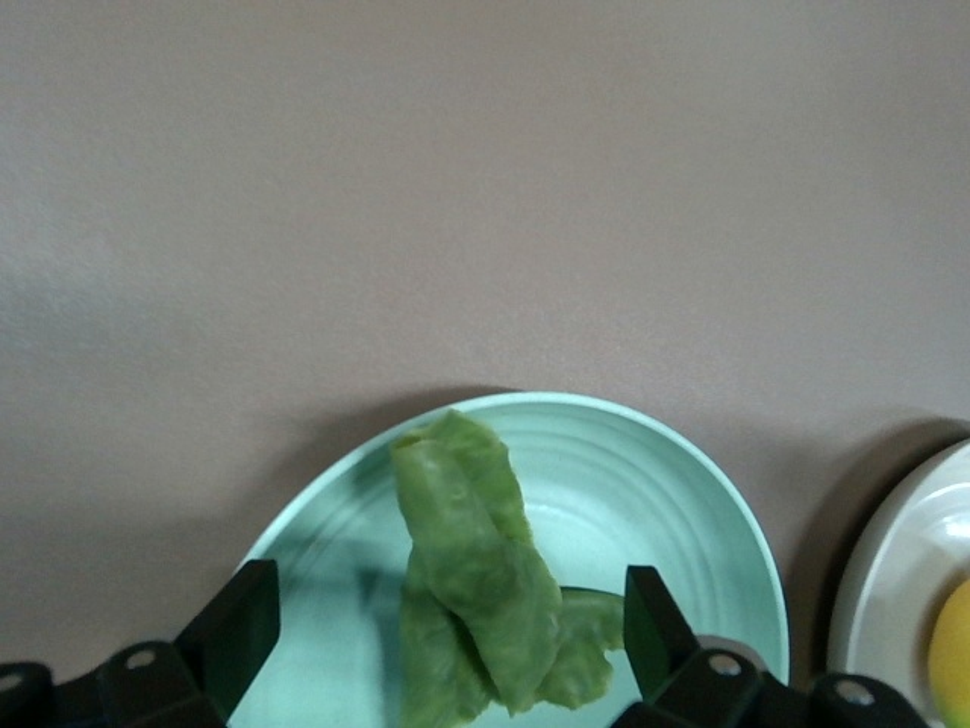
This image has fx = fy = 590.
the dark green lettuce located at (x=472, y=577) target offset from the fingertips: right: 0.2 inches / up: 0.2 inches / forward: 0.0 inches
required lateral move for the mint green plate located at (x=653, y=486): right
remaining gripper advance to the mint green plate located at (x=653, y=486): 1.7 inches
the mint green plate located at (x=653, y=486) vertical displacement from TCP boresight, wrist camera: up: 0.7 inches
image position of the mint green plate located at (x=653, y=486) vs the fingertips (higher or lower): higher
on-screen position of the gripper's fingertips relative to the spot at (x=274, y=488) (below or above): below
